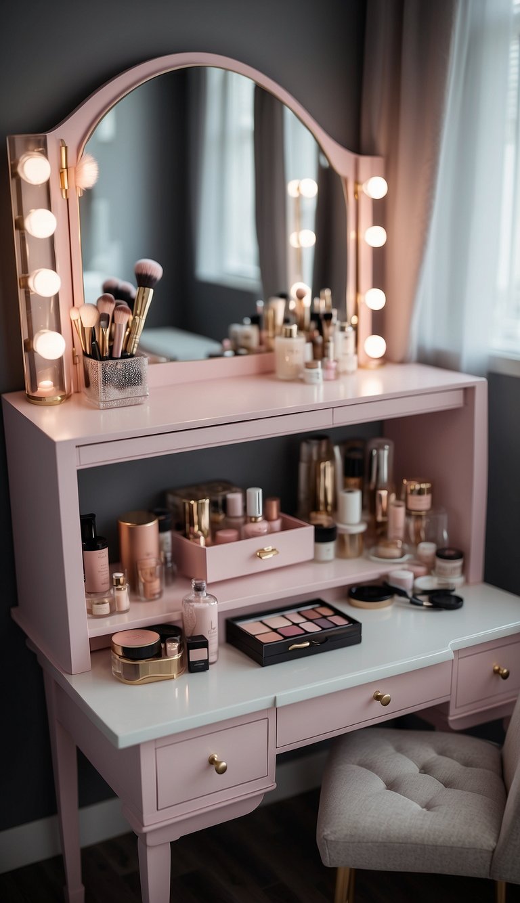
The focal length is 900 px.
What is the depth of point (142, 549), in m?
1.859
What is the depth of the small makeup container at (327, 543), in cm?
203.3
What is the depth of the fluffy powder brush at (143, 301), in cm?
182.9
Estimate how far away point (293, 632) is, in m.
1.801
